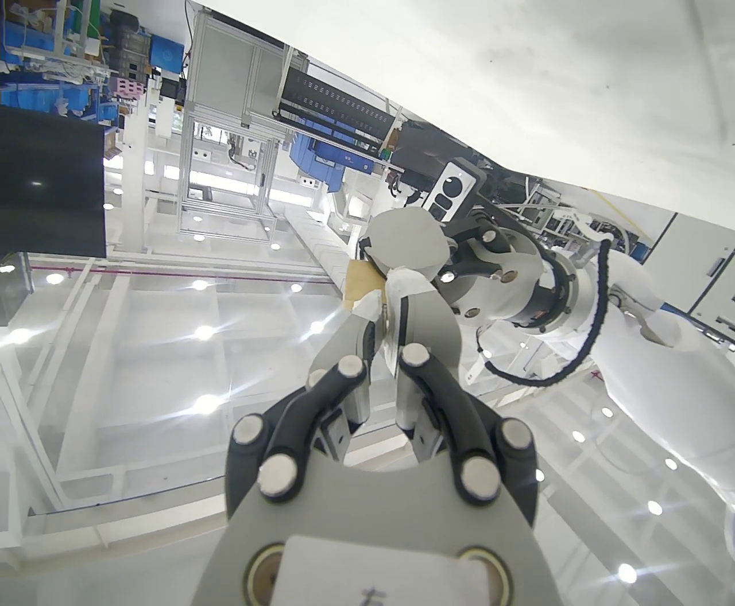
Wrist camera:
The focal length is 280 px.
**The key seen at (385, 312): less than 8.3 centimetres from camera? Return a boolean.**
false

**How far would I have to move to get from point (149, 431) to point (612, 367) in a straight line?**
363.2 centimetres

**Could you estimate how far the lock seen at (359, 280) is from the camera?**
16.2 centimetres

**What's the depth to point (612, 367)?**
23.5 centimetres

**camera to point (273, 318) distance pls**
428.9 centimetres

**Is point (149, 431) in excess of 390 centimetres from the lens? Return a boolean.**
false

